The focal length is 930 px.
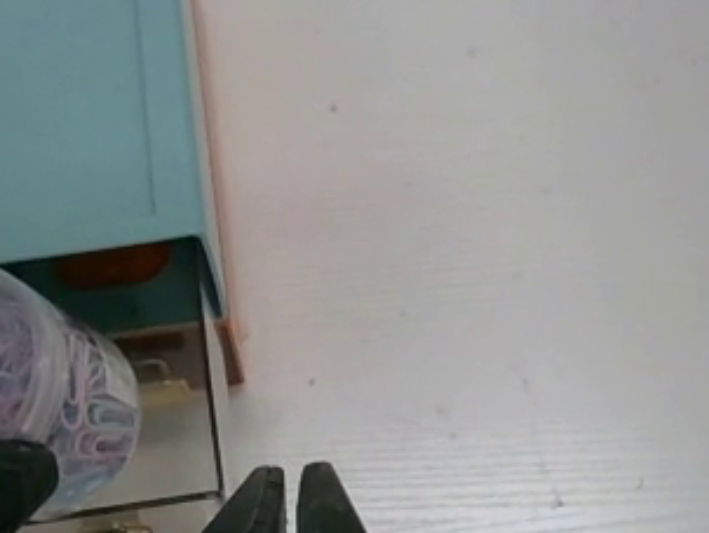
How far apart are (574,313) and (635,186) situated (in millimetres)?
80

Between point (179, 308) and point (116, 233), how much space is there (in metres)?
0.07

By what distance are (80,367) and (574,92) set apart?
1.138 feet

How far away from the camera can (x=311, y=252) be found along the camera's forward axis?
18.22 inches

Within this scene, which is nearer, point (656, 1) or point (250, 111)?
point (250, 111)

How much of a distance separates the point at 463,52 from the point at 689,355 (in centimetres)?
20.3

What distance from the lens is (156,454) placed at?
1.358 ft

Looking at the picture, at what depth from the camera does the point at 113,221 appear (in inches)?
11.80

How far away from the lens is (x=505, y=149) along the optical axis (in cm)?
49.2

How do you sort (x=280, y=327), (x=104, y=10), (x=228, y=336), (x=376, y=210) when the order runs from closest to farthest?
(x=104, y=10) → (x=228, y=336) → (x=280, y=327) → (x=376, y=210)

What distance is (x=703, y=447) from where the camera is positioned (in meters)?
0.42

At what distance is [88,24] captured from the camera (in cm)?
33.7

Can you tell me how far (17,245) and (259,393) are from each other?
0.528ft

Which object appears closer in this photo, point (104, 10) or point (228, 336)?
point (104, 10)

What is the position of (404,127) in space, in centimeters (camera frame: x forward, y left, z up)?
(49.7, -2.6, 7.1)

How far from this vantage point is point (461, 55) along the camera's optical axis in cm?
52.0

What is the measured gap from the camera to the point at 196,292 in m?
0.35

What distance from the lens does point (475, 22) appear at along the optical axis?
0.53 m

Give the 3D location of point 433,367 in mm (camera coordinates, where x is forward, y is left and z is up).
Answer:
(435, -37, -48)

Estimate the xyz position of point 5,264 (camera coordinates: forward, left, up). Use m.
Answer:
(0.296, 0.112, 0.001)

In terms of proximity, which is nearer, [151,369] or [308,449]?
[151,369]

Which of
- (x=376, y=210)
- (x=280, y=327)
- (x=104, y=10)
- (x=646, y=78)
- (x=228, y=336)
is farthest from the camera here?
(x=646, y=78)

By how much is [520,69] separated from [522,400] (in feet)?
0.62
